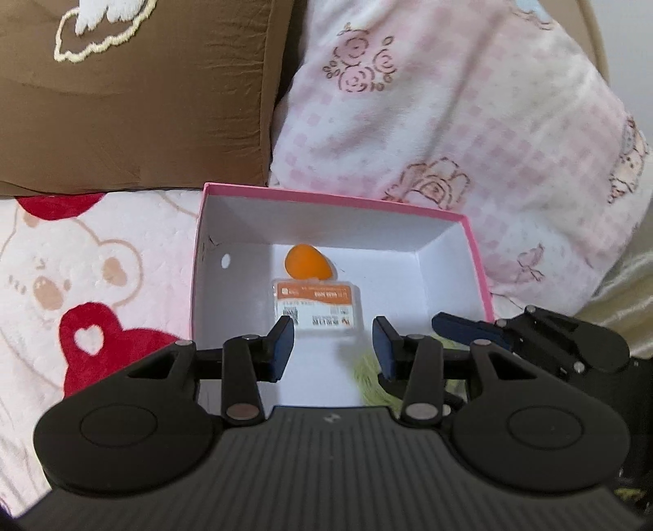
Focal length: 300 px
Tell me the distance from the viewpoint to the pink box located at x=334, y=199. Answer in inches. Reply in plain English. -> From the lens, the pink box located at x=334, y=199 is about 11.0 inches away.
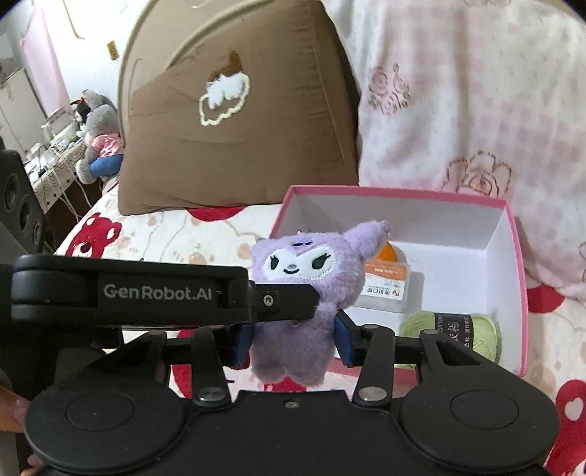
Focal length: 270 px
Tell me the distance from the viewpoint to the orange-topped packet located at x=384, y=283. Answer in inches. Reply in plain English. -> From the lens, the orange-topped packet located at x=384, y=283 is about 12.6 inches away.
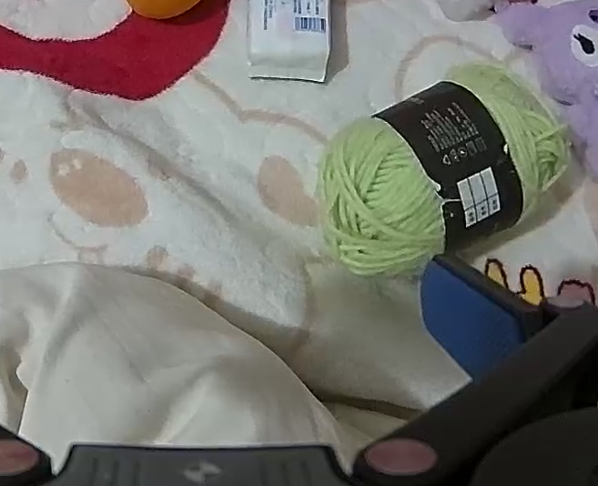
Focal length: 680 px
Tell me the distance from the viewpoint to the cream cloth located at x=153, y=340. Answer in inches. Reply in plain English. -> From the lens, the cream cloth located at x=153, y=340 is about 10.9 inches away.
